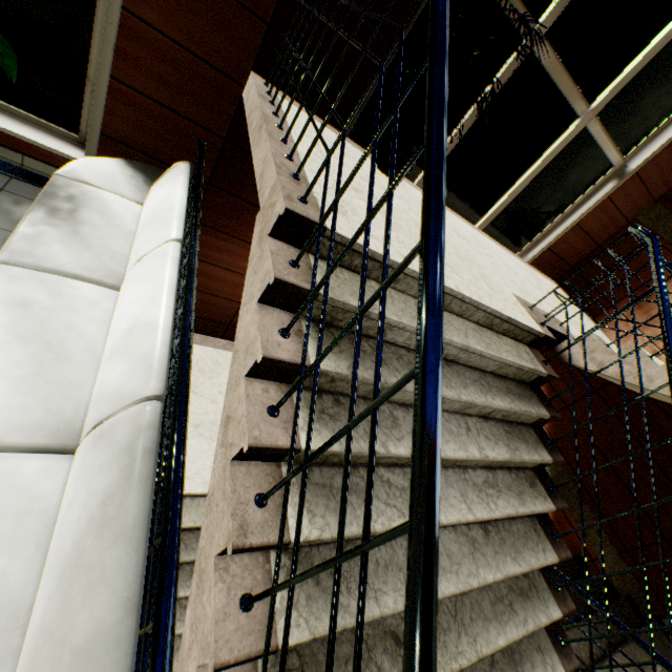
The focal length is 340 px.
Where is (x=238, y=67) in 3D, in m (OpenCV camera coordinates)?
(-0.86, -2.38, 2.97)

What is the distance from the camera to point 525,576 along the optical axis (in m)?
2.37

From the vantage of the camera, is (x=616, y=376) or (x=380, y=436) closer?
(x=380, y=436)

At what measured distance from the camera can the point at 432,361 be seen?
77cm

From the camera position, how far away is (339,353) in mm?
1628

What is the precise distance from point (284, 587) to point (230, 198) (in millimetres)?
3776

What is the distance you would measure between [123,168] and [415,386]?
3.32 metres

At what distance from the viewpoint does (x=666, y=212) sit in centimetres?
516

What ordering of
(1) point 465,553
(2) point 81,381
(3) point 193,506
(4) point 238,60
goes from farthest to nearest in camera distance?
(3) point 193,506, (4) point 238,60, (1) point 465,553, (2) point 81,381

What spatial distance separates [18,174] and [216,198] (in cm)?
170

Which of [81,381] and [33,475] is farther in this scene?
[81,381]

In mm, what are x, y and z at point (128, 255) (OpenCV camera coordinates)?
(-1436, -556, 2326)

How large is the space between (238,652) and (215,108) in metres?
3.88

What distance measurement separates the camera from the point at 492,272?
11.0ft

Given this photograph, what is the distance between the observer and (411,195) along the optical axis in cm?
353

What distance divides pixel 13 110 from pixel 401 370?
160 inches

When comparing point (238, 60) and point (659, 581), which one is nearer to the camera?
point (238, 60)

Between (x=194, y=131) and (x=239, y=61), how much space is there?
2.46 ft

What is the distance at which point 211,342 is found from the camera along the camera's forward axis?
5.33m

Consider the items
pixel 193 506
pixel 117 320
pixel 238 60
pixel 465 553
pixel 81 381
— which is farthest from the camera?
pixel 193 506

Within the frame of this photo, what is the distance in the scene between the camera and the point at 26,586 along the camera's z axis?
44.2 inches

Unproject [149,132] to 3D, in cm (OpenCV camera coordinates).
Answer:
(-177, -193, 319)

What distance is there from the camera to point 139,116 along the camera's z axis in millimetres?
3074
